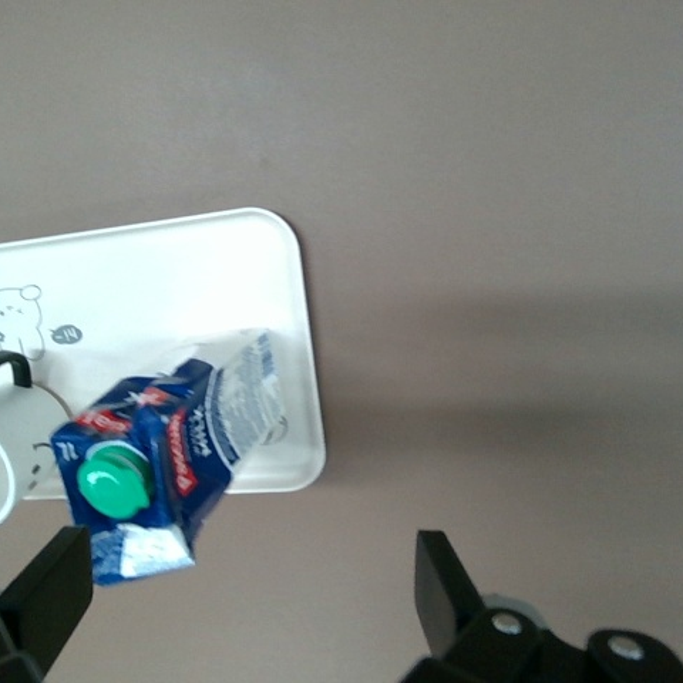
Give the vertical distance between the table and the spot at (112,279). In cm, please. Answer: 0.0 centimetres
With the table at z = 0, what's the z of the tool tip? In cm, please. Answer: 25.8 centimetres
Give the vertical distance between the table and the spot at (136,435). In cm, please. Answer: 18.1 centimetres
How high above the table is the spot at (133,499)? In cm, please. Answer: 19.7 centimetres
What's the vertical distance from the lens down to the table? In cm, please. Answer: 39.9 centimetres
